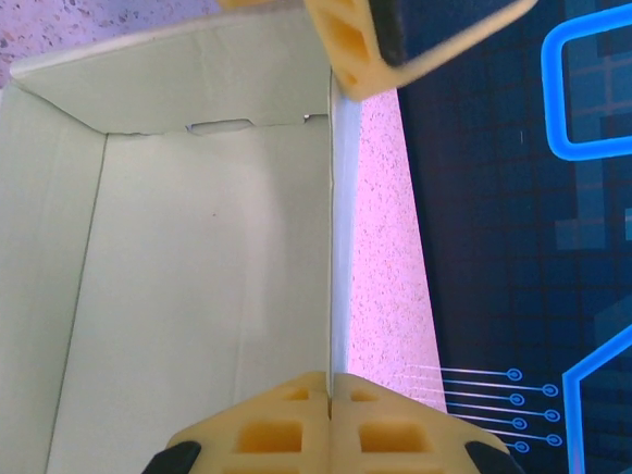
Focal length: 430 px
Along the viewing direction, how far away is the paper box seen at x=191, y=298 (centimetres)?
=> Depth: 13.6 centimetres.
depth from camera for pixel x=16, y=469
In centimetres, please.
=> Approximately 13.3 centimetres.
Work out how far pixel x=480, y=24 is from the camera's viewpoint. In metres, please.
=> About 0.064 metres from the camera.
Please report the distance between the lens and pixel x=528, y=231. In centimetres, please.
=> That's 46.9 centimetres.
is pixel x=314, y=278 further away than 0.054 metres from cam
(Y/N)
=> Y
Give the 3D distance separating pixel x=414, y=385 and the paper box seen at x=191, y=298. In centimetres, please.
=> About 38.0 centimetres.
